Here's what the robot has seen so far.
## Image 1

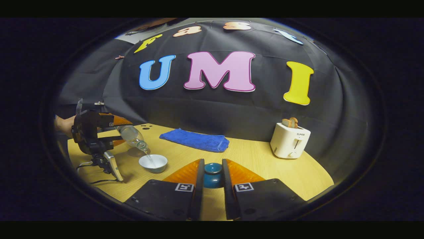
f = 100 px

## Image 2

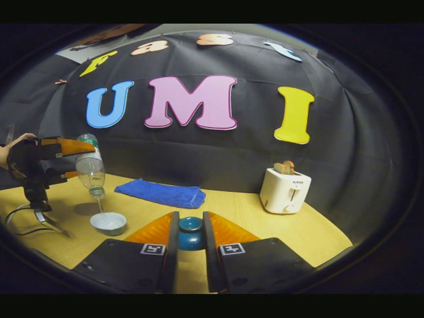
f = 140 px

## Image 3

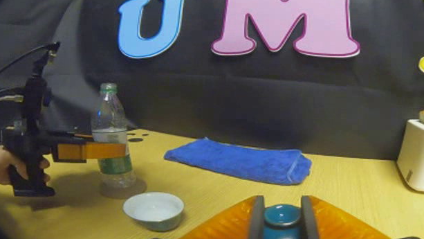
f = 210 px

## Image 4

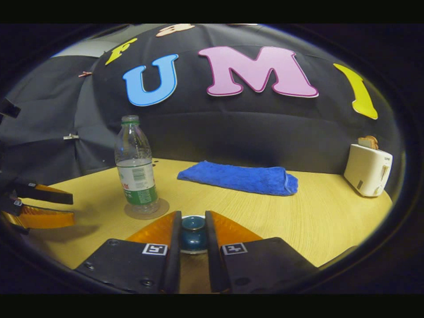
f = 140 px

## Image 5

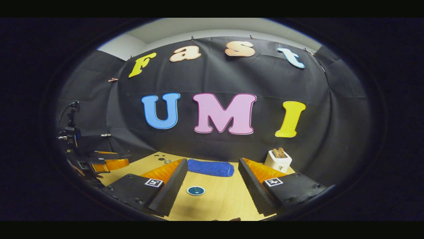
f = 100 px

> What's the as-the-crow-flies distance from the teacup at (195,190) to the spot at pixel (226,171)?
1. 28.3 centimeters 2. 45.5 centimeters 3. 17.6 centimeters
1
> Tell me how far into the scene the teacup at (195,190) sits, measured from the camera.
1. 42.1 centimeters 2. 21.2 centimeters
1
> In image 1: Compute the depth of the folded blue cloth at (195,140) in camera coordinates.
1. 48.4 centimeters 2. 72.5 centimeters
1
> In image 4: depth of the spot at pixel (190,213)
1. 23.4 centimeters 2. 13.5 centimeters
1
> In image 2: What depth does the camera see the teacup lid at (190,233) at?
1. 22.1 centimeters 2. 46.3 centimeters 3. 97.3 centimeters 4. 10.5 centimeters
4
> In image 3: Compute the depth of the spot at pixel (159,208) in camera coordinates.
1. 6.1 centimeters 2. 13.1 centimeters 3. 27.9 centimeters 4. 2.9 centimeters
3
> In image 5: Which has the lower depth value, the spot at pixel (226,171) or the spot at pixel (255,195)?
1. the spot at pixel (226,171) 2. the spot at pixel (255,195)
2
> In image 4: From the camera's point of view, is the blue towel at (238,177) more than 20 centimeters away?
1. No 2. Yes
2
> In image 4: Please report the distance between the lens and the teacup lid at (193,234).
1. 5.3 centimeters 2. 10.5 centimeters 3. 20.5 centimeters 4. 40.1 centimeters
2
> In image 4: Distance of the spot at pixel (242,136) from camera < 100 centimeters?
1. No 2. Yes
2
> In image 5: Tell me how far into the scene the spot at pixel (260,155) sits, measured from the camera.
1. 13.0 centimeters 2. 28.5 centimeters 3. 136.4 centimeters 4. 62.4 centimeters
4
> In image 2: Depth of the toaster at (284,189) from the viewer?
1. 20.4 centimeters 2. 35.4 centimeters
2
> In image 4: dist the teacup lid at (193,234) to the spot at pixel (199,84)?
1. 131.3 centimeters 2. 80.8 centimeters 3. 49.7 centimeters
3
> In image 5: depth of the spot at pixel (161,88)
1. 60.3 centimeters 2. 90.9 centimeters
1
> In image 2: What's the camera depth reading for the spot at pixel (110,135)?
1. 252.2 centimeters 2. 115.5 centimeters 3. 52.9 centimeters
3
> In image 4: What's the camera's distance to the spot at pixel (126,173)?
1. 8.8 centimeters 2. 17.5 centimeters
2
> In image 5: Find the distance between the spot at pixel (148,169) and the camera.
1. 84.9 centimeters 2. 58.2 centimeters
2
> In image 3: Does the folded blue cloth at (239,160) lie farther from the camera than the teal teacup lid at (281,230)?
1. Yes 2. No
1
